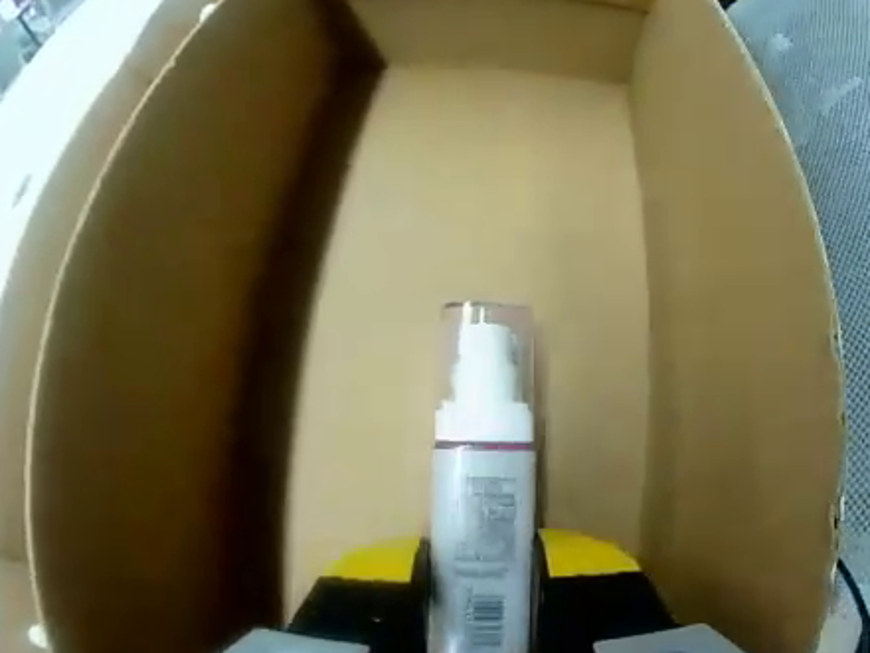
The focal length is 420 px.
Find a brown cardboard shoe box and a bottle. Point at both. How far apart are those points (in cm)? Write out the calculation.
Brown cardboard shoe box: at (420, 115), depth ~ 16.7 cm
Bottle: at (487, 432), depth ~ 10.9 cm
Difference across the image ~ 13.1 cm
Depth difference = 16.7 - 10.9 = 5.8 cm
Distance = sqrt(difference across the image**2 + depth difference**2) = sqrt(13.1**2 + 5.8**2) = 14.3 cm
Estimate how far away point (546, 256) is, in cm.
15.0
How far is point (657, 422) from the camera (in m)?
0.129
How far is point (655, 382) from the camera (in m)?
0.134
